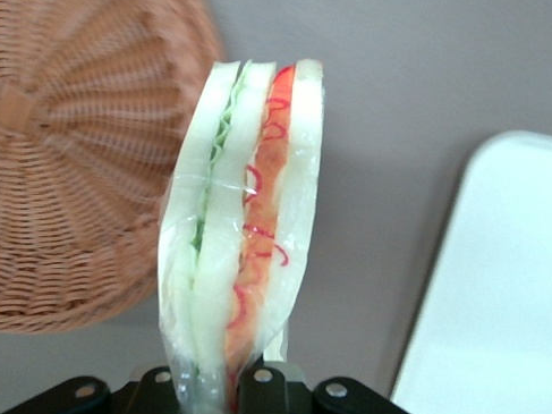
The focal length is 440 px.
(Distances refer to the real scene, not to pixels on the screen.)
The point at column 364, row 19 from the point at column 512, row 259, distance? 20.9 cm
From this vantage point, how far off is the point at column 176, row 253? 12.7 cm
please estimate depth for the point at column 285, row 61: 29.6 cm
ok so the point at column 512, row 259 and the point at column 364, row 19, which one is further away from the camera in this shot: the point at column 512, row 259
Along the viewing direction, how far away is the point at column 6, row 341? 35.7 cm
